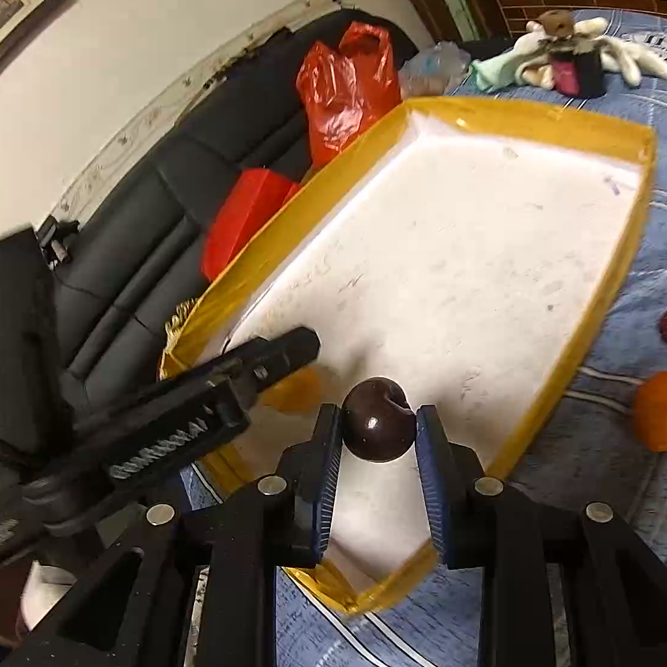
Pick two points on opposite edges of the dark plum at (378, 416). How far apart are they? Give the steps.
Physical size ~ 2.9 cm
Edge pixels: (377, 376), (380, 462)
Size in pixels = sqrt((380 - 377)**2 + (462 - 376)**2) = 86 px
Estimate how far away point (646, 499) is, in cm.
10.9
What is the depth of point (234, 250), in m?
0.759
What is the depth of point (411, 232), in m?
0.262
